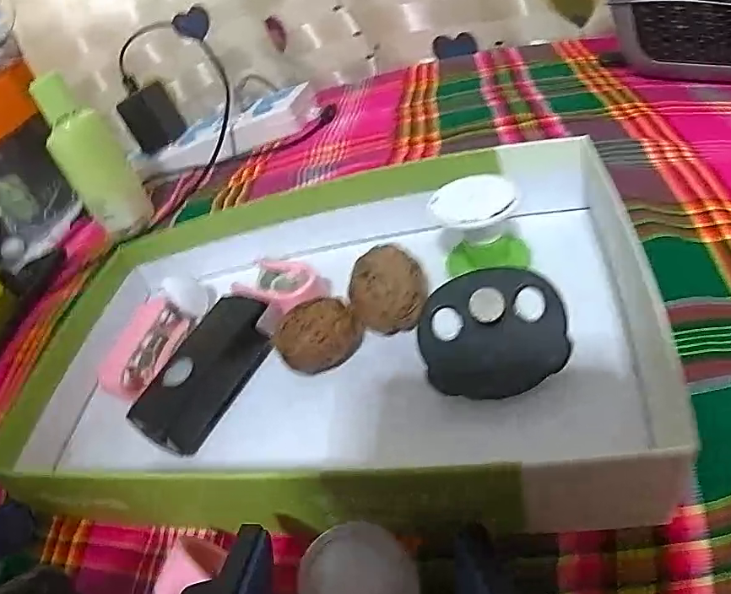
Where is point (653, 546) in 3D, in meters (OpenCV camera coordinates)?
(0.071, 0.056, 0.101)

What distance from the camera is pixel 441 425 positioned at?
0.151 m

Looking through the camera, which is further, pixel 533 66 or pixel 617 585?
pixel 533 66

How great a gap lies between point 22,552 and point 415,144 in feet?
1.017

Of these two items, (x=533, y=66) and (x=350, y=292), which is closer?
(x=350, y=292)

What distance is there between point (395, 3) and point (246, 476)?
0.501 m

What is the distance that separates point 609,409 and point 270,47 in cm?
53.0

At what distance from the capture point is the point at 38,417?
196 millimetres

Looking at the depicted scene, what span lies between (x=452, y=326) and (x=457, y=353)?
0.010 m

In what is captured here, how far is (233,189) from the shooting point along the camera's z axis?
0.362 metres

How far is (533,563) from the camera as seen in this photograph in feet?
0.359

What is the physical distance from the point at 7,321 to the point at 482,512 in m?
0.392

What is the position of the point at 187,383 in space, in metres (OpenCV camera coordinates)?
(-0.062, 0.029, 0.173)

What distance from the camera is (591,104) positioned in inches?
12.02

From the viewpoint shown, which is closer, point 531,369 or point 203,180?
point 531,369

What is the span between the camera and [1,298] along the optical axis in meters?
0.398

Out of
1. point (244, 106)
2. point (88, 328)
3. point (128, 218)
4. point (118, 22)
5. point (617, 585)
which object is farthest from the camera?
point (118, 22)

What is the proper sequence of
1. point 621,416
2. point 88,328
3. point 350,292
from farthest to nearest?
point 88,328 → point 350,292 → point 621,416

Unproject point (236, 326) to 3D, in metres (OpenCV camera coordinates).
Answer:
(-0.047, 0.010, 0.188)

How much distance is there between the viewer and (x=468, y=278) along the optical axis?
0.520ft

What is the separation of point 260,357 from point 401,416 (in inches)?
2.72

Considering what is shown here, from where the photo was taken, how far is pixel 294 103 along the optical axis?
0.422 meters

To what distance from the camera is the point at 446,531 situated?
0.120 metres
